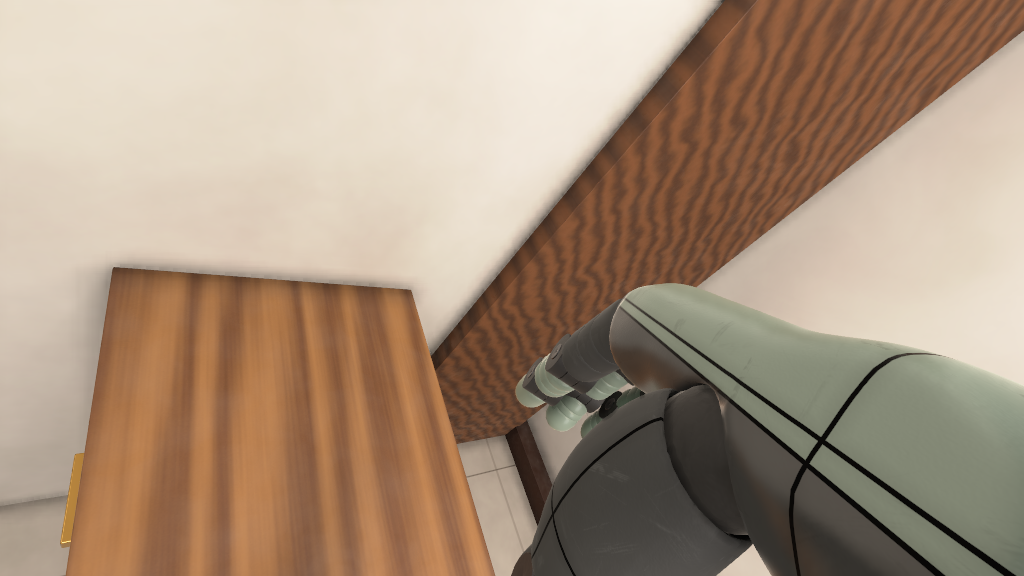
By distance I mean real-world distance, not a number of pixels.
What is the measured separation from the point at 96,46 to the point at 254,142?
136mm

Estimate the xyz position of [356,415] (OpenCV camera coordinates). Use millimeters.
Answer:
(-209, 171, 583)

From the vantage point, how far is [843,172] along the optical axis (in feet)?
3.174

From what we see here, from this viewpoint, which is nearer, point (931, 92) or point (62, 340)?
point (62, 340)

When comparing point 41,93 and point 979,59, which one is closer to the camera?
point 41,93

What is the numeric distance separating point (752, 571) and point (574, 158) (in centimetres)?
107.6

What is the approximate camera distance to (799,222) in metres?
1.026

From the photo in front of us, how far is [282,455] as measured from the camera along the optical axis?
50.5cm

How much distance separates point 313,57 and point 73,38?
0.178 meters

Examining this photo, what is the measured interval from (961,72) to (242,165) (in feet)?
3.842

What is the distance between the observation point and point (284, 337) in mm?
596

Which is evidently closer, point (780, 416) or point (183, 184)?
point (780, 416)

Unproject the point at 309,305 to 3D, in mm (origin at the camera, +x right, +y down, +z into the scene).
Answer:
(-302, 26, 650)

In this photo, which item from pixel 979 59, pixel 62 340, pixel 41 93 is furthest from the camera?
pixel 979 59

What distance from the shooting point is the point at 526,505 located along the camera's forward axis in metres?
1.541

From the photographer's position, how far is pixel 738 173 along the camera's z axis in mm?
783

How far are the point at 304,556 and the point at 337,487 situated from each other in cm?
7.5

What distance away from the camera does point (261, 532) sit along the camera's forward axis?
0.449m

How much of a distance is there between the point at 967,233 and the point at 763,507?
1.111 metres

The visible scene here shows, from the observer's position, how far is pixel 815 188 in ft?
3.083

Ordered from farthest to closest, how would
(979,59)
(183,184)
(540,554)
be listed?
(979,59)
(183,184)
(540,554)

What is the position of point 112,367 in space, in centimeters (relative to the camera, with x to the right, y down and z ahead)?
(-42.9, 8.5, 46.8)

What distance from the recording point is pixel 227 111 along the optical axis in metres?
0.438
